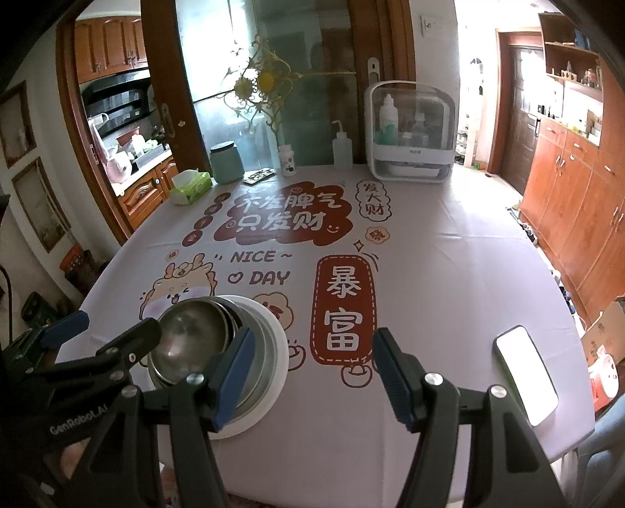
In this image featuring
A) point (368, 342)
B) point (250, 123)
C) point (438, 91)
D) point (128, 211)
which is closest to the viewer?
point (368, 342)

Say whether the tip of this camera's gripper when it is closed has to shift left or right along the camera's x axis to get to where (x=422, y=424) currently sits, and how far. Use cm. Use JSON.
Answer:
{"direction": "right", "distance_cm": 3.6}

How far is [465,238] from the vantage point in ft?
1.429

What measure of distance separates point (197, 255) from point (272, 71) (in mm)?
642

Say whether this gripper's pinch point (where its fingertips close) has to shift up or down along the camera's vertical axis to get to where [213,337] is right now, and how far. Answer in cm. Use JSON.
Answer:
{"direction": "down", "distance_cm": 3.9}

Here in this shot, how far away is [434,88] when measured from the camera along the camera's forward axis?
443 mm

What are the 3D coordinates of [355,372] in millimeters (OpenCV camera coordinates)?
(54, 131, 281)

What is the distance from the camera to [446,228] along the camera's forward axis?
467 mm

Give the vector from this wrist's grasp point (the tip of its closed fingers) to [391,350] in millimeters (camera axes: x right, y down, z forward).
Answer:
(33, -1, -34)

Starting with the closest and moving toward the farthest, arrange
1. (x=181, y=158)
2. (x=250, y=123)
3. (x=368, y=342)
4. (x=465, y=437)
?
(x=465, y=437) → (x=368, y=342) → (x=250, y=123) → (x=181, y=158)

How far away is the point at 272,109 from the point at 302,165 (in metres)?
0.240

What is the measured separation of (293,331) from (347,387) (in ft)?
0.372

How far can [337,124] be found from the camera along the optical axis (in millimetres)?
698

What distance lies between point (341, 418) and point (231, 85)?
968 mm

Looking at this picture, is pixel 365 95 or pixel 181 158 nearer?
pixel 365 95

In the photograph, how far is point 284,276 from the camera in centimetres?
41.5

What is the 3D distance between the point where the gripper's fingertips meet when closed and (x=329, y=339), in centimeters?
20.1

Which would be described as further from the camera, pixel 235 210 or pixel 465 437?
pixel 235 210

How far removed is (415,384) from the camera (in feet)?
0.245

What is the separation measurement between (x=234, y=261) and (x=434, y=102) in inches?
25.56

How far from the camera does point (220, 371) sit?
83 millimetres

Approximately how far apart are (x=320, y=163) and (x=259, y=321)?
2.190ft

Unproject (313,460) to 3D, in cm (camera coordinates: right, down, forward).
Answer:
(0.0, 21.5, 20.5)

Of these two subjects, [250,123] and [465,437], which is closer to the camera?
[465,437]

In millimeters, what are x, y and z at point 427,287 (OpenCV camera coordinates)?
(189, 31, 362)

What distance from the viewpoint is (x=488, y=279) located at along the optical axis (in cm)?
35.0

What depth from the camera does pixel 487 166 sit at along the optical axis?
95.33 inches
